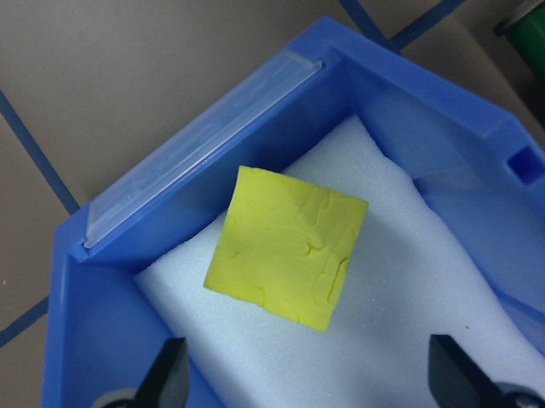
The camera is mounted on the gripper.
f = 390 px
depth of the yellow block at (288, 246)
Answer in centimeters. 17.5 centimeters
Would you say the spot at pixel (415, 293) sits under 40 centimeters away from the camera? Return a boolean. true
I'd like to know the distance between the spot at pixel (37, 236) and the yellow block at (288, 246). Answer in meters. 0.209 meters
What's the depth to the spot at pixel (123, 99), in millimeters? 275 millimeters
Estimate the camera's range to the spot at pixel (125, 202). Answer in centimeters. 21.3 centimeters
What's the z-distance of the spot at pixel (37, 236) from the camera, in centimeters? 28.5 centimeters
